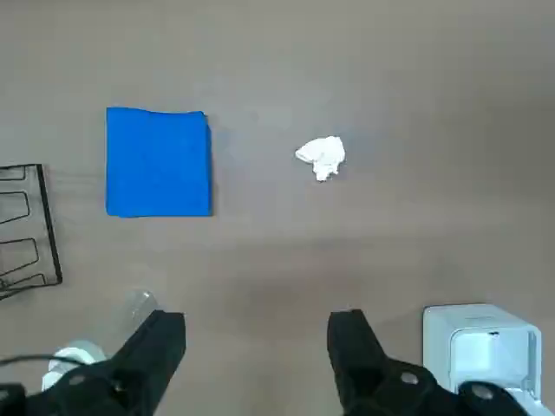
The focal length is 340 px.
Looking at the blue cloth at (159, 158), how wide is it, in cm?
Roughly 17.9 cm
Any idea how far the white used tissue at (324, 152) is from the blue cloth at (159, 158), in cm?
Roughly 29.5 cm
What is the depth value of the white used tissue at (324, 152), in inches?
Roughly 24.1 in
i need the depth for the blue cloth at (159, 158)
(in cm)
Roughly 58.6 cm
